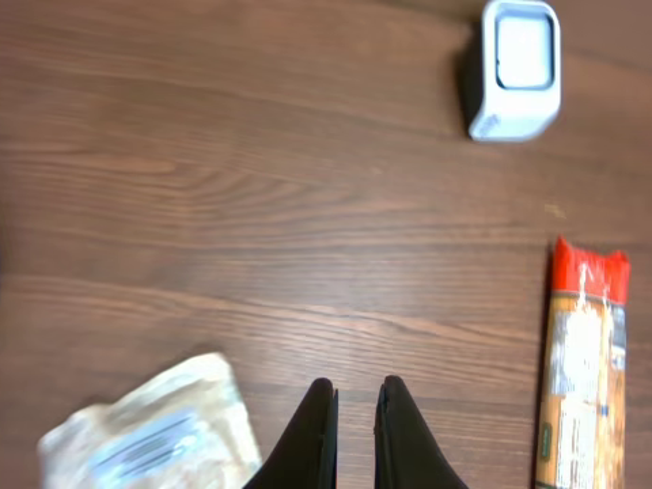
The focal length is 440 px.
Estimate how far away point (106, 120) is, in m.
0.419
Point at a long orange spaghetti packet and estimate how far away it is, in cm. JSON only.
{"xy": [580, 450], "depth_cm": 39.6}
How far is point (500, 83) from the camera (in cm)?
45.1
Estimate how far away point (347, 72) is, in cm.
49.3
